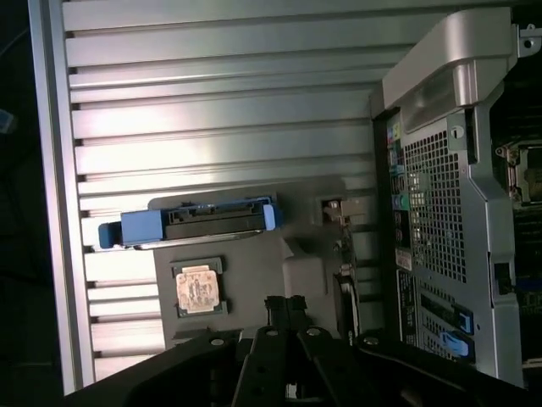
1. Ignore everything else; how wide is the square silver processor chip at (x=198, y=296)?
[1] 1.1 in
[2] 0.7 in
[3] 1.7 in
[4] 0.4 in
3
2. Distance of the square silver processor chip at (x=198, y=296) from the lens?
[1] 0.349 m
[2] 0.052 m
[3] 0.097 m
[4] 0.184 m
1
